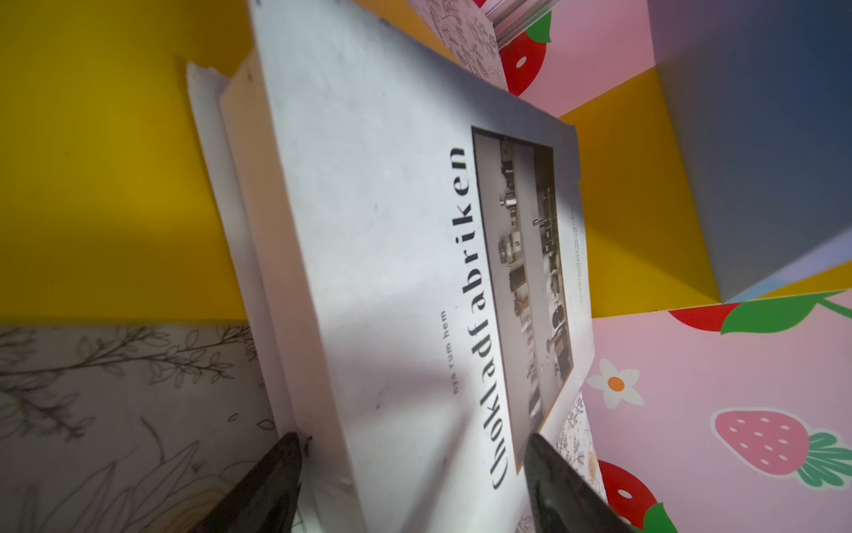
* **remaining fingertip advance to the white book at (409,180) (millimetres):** 32
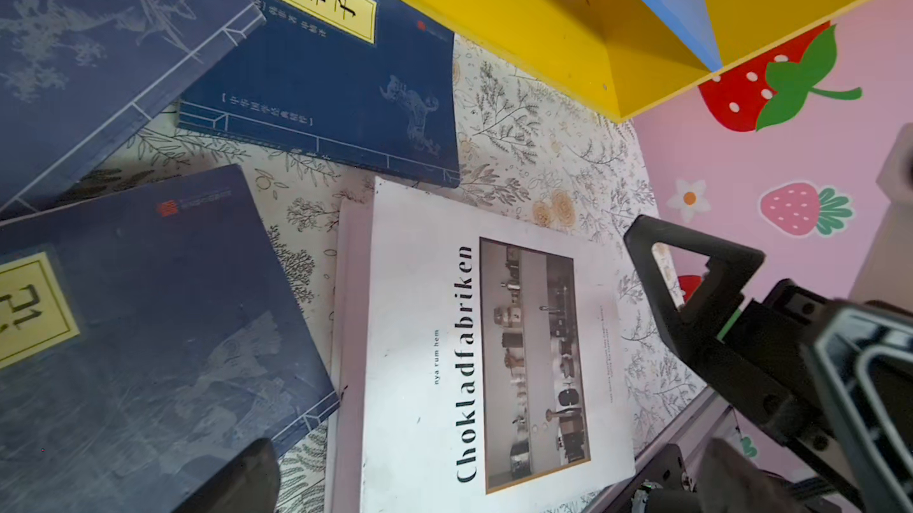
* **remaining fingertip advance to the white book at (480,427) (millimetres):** 113
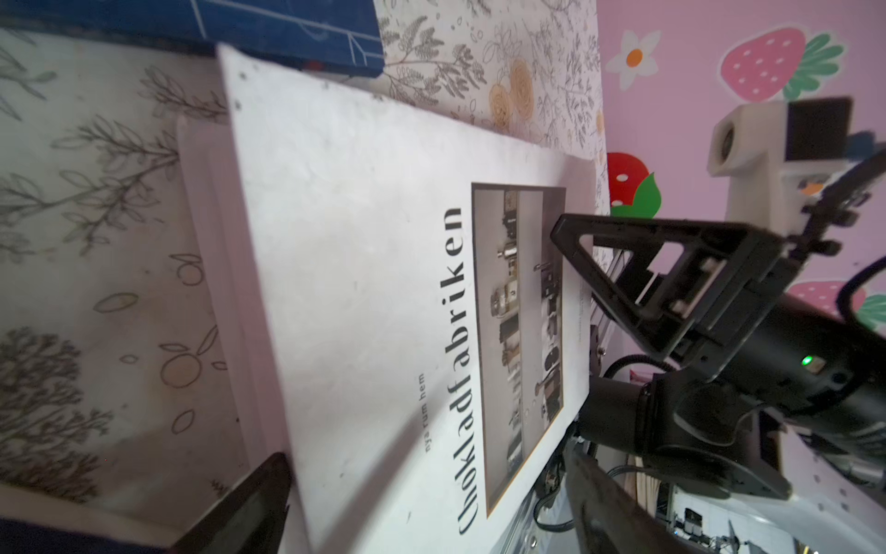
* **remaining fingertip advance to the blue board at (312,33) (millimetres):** 63
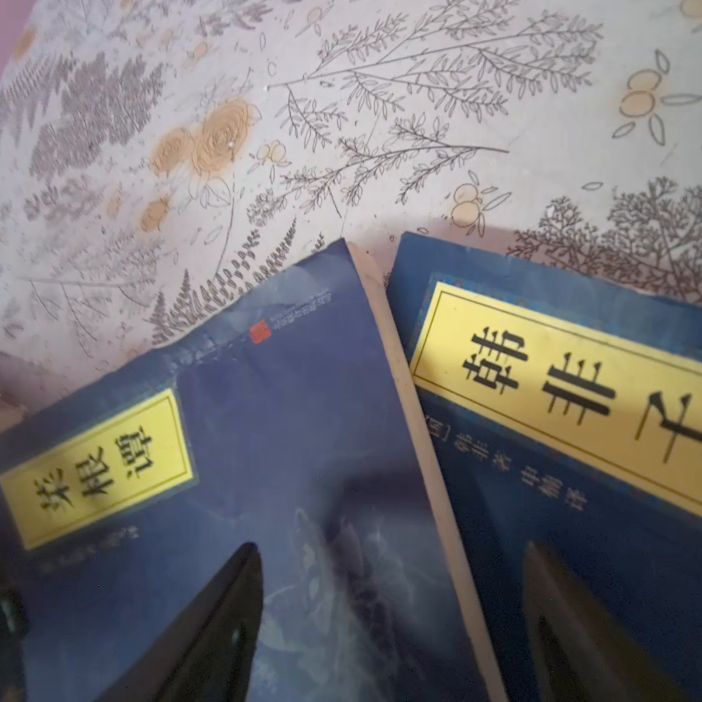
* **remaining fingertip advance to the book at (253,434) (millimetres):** 37
